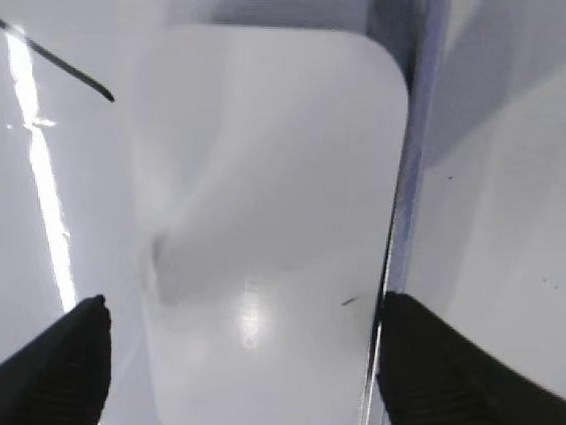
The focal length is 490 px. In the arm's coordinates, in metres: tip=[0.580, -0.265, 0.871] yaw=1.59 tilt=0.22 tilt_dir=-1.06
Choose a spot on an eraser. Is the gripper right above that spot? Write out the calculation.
Eraser: at (264, 231)
Going straight down, the gripper lands at: (248, 304)
Gap right in the image: about 0.003 m
Gap up in the image: about 0.021 m
Image right, in the arm's axes = (cos(yaw), sin(yaw)) = (cos(1.59), sin(1.59)) = (-0.019, 1.000)
Image up, in the arm's axes = (-sin(yaw), cos(yaw)) = (-1.000, -0.019)
Move = gap right * image right + gap up * image up = 0.003 * (-0.019, 1.000) + 0.021 * (-1.000, -0.019) = (-0.021, 0.003) m
New position = tip + move = (0.580, -0.265) + (-0.021, 0.003) = (0.559, -0.262) m
Distance to move = sqrt((-0.021)^2 + 0.003^2) = 0.021 m
Lined up (within 0.02 m)? 0.021 >= 0.02, so no
